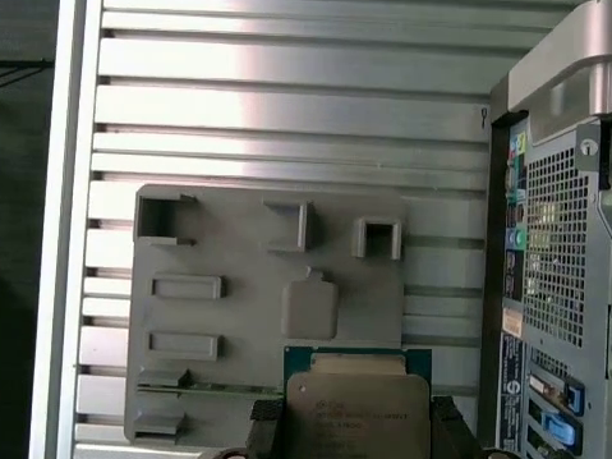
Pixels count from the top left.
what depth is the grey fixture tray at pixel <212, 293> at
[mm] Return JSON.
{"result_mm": 401}

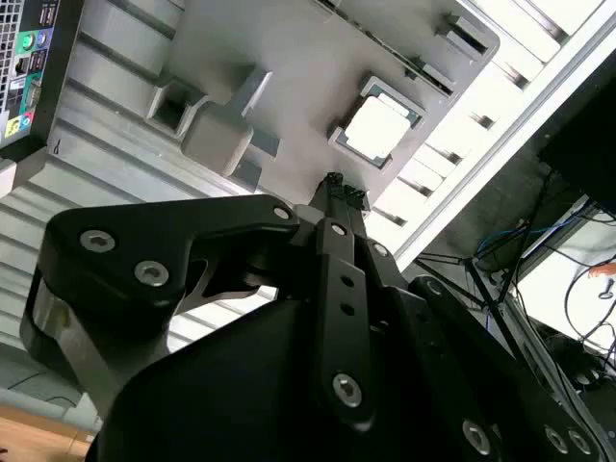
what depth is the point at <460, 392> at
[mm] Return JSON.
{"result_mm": 75}

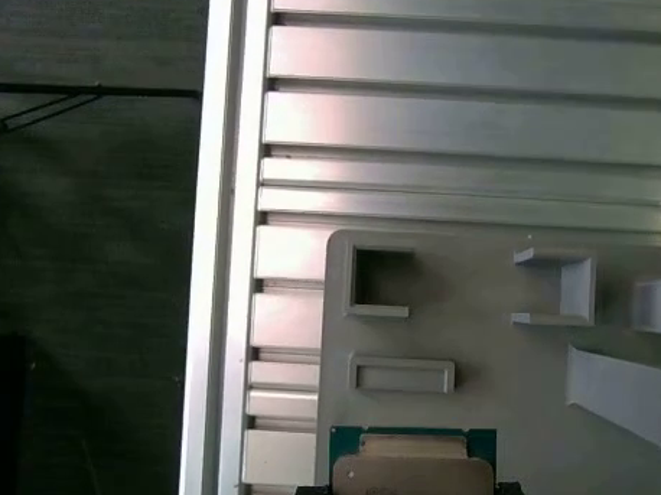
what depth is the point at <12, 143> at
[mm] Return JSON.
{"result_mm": 1280}

